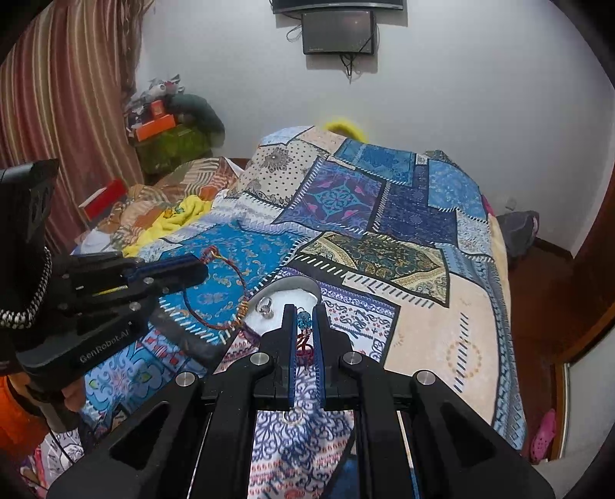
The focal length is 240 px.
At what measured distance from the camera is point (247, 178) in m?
0.66

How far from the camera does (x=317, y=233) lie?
45.5 cm

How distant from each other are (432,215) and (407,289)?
0.33m

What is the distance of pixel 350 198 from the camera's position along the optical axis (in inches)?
21.63

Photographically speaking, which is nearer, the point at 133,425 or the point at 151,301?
the point at 133,425

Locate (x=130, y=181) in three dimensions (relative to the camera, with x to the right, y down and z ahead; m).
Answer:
(-1.338, -0.571, 1.476)

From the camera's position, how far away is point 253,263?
0.37m

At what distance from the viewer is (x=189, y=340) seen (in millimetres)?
254

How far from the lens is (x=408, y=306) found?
28.8cm

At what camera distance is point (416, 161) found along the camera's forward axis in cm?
65.5

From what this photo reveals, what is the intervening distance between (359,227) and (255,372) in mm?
446

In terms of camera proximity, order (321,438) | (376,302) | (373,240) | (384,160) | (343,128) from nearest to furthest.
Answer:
(321,438)
(376,302)
(373,240)
(384,160)
(343,128)

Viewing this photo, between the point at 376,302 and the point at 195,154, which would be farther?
the point at 195,154

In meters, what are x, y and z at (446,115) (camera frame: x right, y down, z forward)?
(0.820, -0.775, 0.975)

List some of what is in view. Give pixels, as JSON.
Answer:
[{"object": "white jewelry box", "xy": [293, 299]}, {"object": "blue bead", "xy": [304, 319]}, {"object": "silver ring", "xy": [265, 307]}, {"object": "small ring", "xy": [293, 416]}]

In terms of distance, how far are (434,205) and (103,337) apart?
67.6 cm

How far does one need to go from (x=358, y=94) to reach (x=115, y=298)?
56.95 inches

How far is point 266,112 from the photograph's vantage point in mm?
1388
